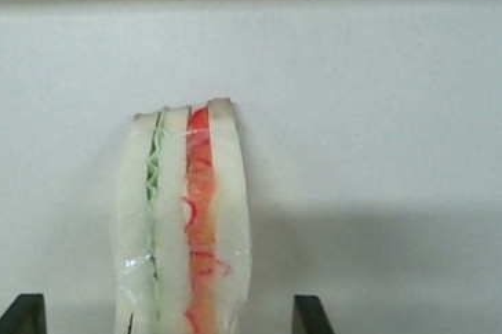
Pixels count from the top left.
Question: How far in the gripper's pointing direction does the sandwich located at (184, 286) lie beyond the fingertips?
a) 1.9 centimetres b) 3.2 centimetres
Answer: b

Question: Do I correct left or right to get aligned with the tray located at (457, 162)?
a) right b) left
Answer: a

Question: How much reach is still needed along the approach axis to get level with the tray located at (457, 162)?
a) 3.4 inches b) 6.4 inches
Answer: a

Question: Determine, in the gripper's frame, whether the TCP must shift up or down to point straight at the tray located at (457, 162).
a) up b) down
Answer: a

